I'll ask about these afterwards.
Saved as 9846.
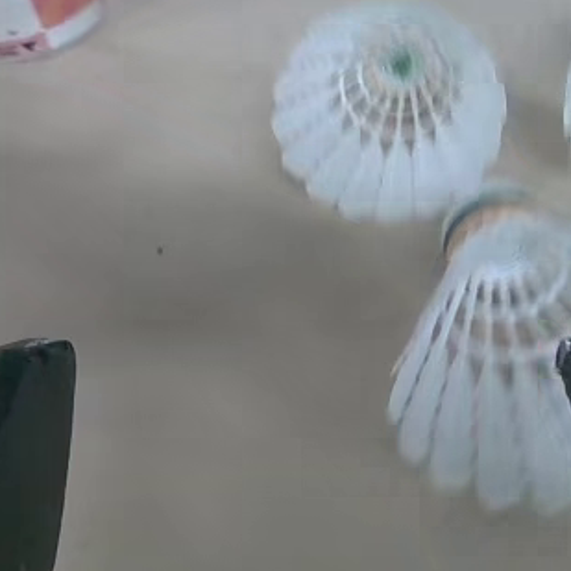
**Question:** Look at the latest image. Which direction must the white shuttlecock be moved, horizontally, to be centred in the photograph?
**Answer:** left

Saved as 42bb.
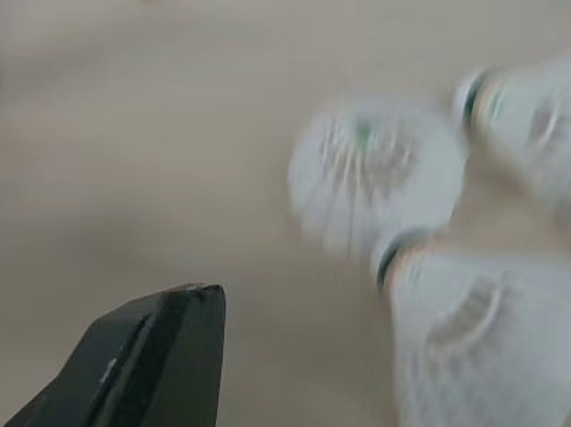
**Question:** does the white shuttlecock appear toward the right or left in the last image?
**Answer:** right

